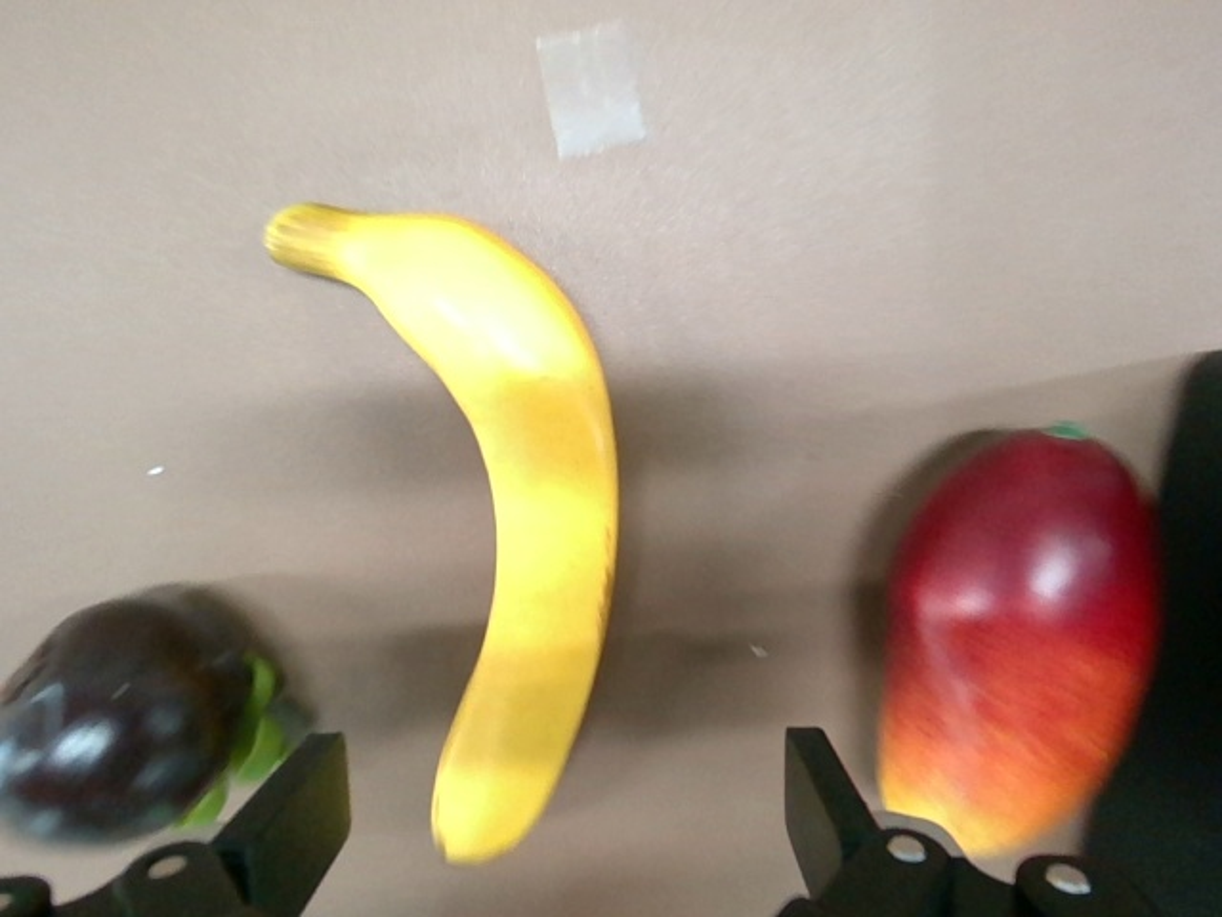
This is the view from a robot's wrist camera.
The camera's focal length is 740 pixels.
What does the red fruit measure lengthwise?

The true length of the red fruit, not its pixel size, is 4.4 inches.

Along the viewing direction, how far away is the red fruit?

The red fruit lies at roughly 6.8 inches from the camera.

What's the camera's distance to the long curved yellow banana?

The long curved yellow banana has a depth from the camera of 7.0 inches.

